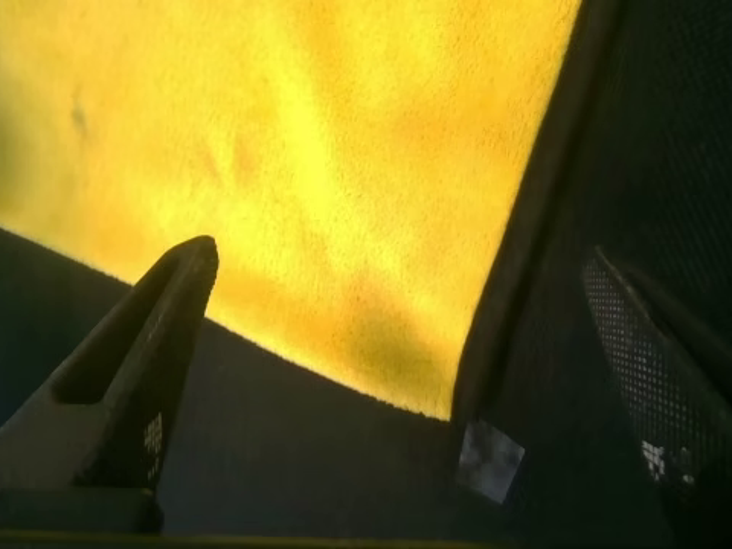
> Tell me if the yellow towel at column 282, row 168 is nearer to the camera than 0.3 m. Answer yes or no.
Yes.
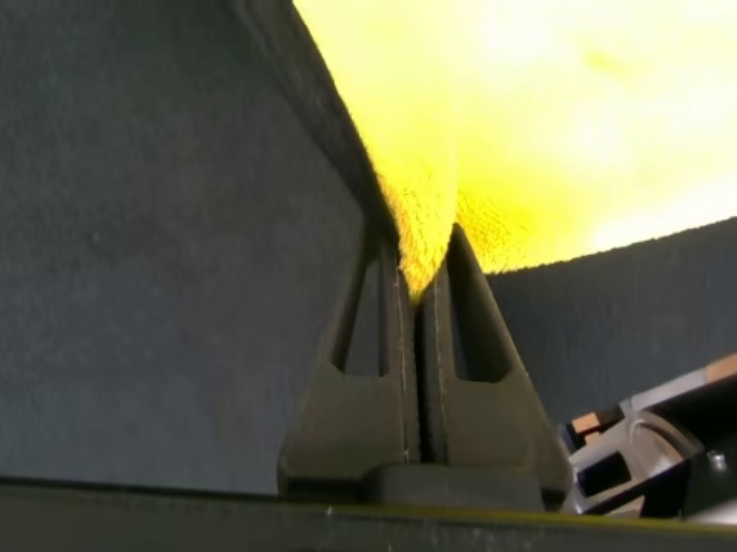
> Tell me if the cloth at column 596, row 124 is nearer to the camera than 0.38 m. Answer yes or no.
Yes.
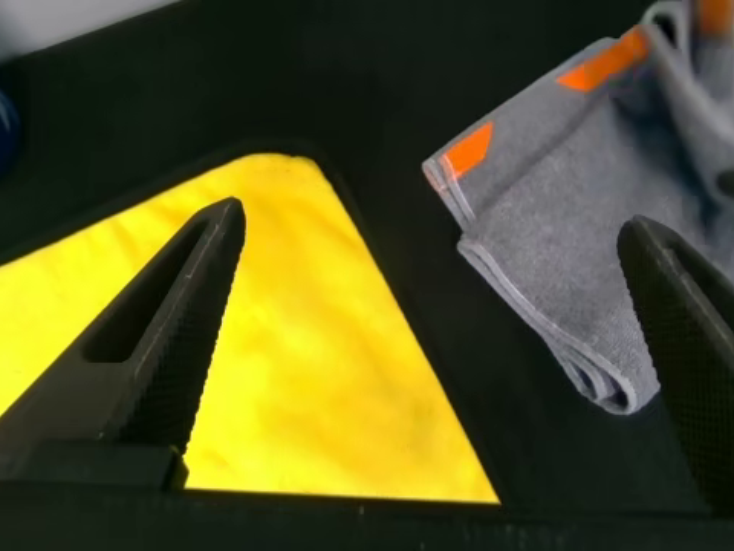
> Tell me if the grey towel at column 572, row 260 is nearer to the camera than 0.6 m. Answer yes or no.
Yes.
